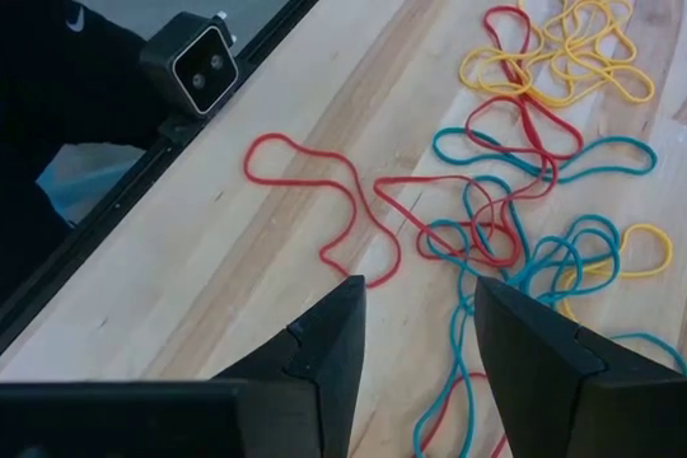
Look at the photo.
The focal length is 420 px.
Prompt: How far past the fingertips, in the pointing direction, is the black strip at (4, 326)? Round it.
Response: ~9 cm

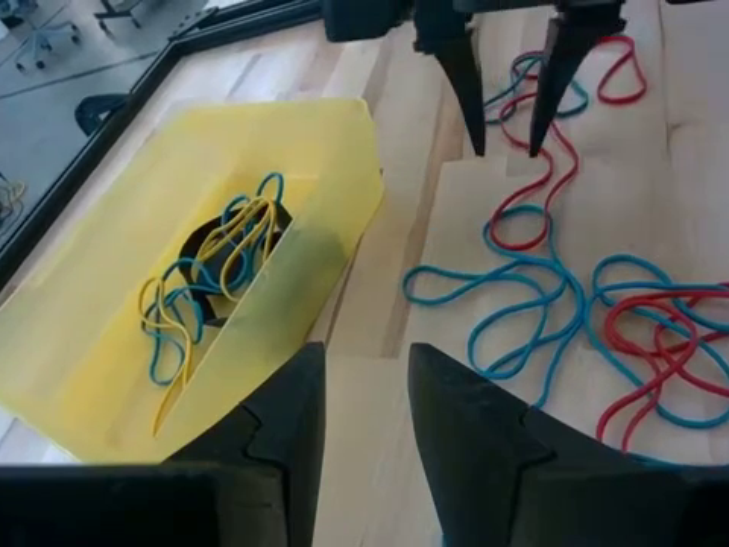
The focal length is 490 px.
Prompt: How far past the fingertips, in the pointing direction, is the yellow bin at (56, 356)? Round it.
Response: ~21 cm

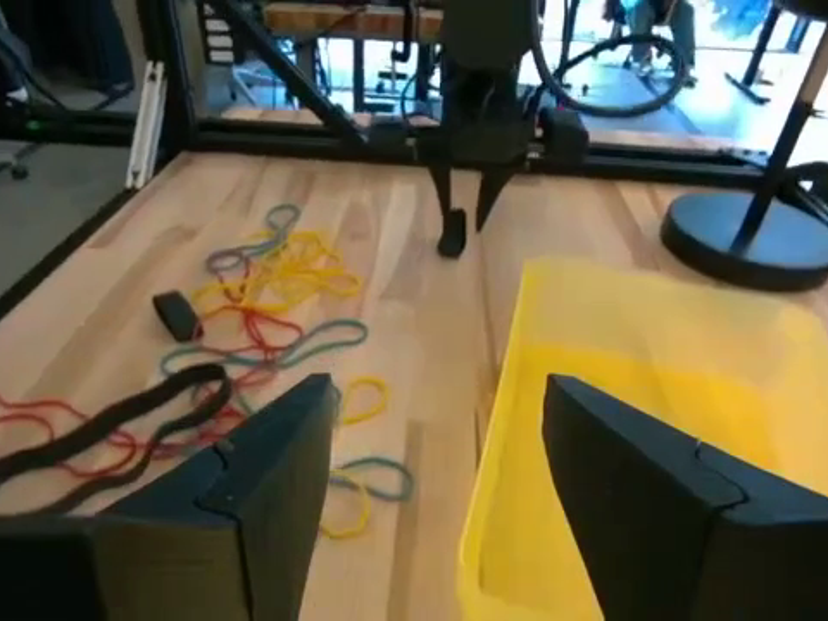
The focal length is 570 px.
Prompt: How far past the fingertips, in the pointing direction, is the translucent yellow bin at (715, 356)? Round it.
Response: ~27 cm

